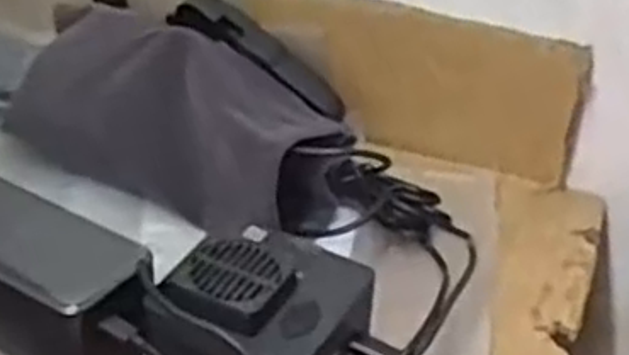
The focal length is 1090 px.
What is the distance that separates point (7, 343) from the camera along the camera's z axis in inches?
18.50

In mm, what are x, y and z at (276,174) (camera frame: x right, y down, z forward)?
(-18, -2, 504)

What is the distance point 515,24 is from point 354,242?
13.6cm

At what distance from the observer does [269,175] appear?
0.51 metres

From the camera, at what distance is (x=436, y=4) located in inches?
22.20

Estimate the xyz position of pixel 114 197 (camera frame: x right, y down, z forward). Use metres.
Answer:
(-0.103, 0.011, 0.559)

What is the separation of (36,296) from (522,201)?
262 mm

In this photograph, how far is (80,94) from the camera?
559 mm

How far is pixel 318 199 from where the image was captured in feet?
1.81

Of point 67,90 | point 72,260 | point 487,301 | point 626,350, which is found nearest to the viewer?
point 72,260

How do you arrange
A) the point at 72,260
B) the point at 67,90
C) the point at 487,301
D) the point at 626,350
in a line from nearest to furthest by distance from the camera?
1. the point at 72,260
2. the point at 487,301
3. the point at 67,90
4. the point at 626,350

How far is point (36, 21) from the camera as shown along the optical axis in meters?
0.64

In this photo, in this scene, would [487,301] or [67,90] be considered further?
[67,90]

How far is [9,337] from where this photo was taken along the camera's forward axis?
1.529 feet

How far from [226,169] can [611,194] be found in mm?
216

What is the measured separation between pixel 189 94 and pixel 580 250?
0.687ft

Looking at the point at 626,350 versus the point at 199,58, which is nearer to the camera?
the point at 199,58

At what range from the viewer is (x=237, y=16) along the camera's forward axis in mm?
573

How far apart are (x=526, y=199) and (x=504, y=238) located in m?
0.04

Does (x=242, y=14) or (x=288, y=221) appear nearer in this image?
(x=288, y=221)

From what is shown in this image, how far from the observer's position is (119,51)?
55.9 cm

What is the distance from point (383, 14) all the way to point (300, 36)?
4.7 centimetres

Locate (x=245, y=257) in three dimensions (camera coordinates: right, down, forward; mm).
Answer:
(-28, 33, 448)
